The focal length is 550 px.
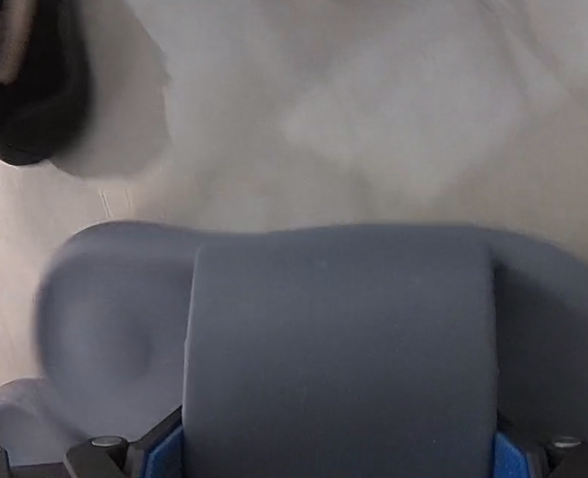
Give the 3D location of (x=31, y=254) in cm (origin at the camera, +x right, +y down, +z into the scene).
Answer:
(-16.3, 0.7, 32.1)

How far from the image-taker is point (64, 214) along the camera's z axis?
0.31 metres

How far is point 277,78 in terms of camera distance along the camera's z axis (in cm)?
24.2

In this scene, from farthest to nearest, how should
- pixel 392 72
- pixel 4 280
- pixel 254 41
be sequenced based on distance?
pixel 4 280, pixel 254 41, pixel 392 72

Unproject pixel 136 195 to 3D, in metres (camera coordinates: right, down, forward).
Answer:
(-0.080, -0.023, 0.278)

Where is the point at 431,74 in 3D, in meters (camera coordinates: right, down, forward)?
(0.053, -0.065, 0.208)

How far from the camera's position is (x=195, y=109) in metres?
0.26

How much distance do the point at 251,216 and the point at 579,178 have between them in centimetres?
13.5

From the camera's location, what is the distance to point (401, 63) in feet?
0.70

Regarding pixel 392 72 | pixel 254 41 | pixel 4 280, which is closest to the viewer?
pixel 392 72

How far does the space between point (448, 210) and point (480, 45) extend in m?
0.07

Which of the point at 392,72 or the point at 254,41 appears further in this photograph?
the point at 254,41

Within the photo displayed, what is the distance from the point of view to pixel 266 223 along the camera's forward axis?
0.785 feet

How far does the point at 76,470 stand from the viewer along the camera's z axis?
79 millimetres

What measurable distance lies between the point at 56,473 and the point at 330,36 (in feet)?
0.67

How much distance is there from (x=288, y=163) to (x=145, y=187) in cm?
8.2

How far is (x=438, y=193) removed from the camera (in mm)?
204

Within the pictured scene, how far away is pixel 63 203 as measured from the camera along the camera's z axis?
0.31m

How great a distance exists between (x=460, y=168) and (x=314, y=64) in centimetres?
7.9

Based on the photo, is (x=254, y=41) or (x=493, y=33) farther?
(x=254, y=41)

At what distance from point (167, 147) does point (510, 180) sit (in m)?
0.16

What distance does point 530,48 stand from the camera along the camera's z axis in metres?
0.19

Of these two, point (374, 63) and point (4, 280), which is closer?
point (374, 63)
